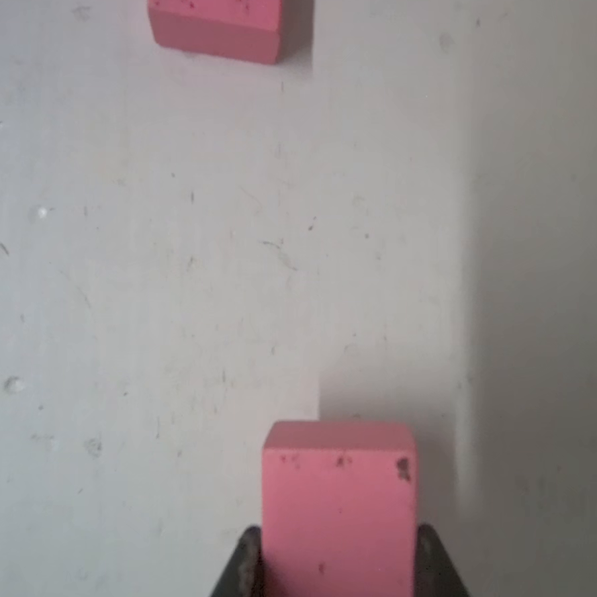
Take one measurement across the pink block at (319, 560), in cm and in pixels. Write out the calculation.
Actual size ≈ 2.8 cm
Edges: (264, 560), (413, 560)
Size in pixels = 413 - 264 = 149 px
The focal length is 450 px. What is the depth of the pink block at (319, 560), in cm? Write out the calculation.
Depth = focal length · actual size / size in pixels = 450 · 2.8 / 149 = 8.5 cm
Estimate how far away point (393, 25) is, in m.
0.127
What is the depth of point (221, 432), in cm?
11.3
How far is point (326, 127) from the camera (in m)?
0.122
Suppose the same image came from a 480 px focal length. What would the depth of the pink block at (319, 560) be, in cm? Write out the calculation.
Depth = focal length · actual size / size in pixels = 480 · 2.8 / 149 = 9.0 cm
